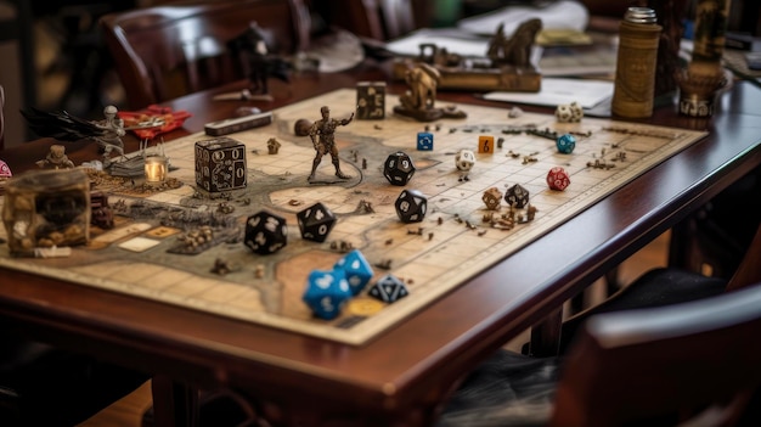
I'd like the distance from the camera to the spot at pixel (x=661, y=212). (in m)
Answer:
About 2.76 metres from the camera.
If you stretched a string from the spot at pixel (x=661, y=212) straight to the chair cushion seen at (x=648, y=296), how long would it be? (in m)
Answer:
Best guess: 0.53 metres.
Compare the depth of the blue d20 die seen at (x=327, y=292) and the chair cushion seen at (x=648, y=296); which is closer to the camera?
Answer:
The blue d20 die, by the look of it.
Which one's nearer, the standing miniature figure seen at (x=326, y=140) or the metal thermos?
Answer:
Going with the standing miniature figure.
